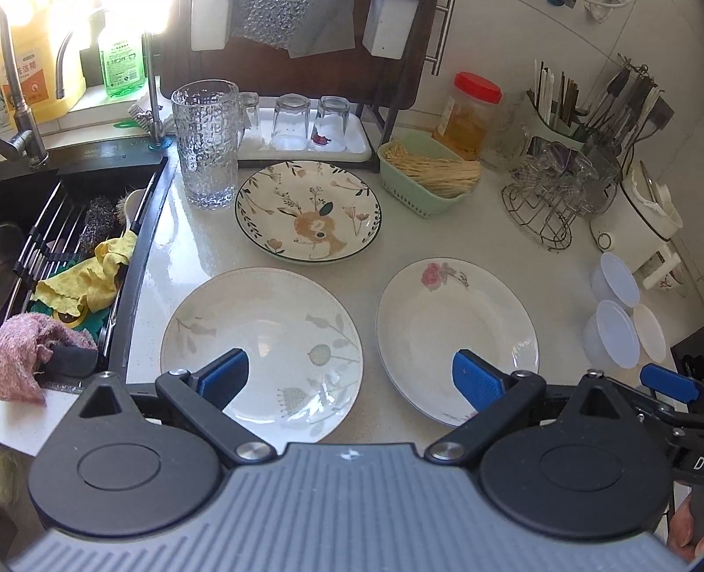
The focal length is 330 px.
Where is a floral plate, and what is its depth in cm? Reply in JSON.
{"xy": [304, 211], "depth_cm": 42.1}
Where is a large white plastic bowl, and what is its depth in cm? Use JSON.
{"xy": [607, 328], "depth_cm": 42.2}
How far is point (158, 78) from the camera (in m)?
0.375
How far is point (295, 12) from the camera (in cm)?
29.1
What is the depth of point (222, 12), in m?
0.262
